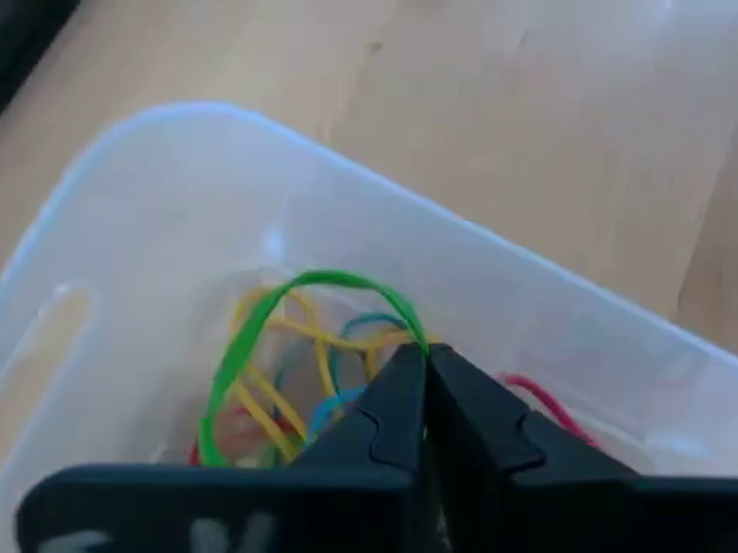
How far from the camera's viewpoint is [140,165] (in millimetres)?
165

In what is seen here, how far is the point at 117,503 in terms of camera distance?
35mm

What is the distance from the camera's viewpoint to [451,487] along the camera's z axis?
8.2cm

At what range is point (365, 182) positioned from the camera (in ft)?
0.575

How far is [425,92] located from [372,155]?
3.3cm

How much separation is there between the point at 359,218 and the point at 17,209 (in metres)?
0.111

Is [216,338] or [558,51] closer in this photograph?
[216,338]

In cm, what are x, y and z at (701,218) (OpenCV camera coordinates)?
(12.8, -2.2, 19.2)

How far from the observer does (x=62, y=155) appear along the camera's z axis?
16.3 cm

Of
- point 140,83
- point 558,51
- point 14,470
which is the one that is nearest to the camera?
point 14,470

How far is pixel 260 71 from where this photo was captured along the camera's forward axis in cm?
17.7

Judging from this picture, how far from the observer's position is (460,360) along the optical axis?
0.096 metres

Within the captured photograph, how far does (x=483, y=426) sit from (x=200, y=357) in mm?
112

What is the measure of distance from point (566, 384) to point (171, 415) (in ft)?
0.430

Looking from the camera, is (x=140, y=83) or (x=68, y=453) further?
(x=140, y=83)

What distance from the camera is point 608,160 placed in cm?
19.1

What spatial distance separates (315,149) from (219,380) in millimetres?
84

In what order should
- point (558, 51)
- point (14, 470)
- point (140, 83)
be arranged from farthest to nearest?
point (558, 51) → point (140, 83) → point (14, 470)

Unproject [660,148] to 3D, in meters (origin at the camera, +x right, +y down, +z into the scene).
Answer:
(0.114, -0.050, 0.195)

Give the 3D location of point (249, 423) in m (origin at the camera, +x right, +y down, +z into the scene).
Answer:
(-0.037, 0.045, 0.153)

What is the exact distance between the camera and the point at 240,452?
0.151 metres

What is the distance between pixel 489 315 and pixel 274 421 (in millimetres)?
80

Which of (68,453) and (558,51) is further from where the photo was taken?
(558,51)
